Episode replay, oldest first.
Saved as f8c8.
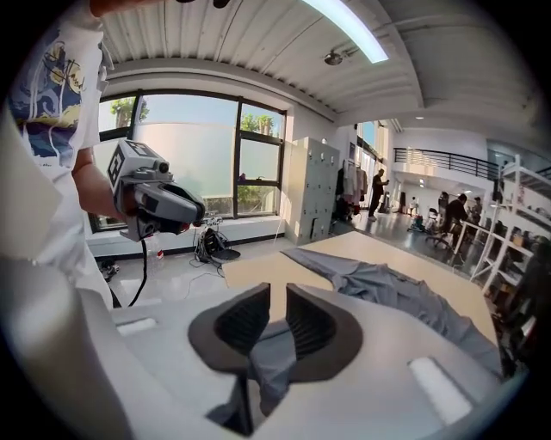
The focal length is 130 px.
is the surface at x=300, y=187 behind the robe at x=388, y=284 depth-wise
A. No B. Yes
B

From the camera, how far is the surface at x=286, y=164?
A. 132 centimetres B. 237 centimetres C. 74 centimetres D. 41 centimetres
B

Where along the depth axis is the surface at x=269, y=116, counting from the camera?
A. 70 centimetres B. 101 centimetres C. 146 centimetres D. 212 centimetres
D

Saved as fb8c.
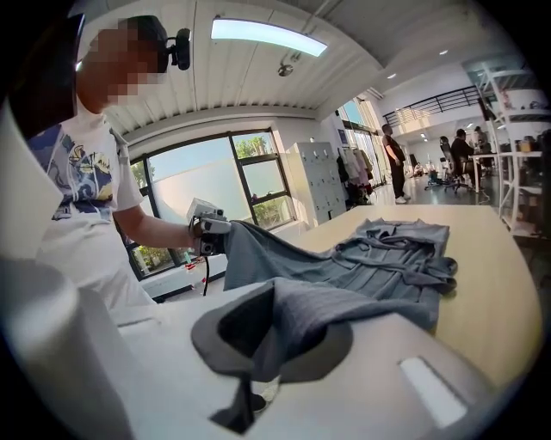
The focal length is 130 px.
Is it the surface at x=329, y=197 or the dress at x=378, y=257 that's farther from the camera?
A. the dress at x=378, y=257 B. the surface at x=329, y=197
B

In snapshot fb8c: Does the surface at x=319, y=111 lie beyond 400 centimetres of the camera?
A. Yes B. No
B

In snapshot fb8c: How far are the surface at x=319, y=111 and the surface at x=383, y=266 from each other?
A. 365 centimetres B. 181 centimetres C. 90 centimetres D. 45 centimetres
A

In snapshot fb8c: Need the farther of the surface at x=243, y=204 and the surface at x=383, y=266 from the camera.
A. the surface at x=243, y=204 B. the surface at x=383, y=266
A

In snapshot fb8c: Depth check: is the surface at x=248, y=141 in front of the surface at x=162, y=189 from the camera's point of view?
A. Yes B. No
B

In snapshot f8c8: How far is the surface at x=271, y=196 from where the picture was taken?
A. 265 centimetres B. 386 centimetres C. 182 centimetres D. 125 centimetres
A

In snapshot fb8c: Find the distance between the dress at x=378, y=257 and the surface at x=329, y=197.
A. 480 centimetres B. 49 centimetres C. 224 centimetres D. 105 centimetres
C

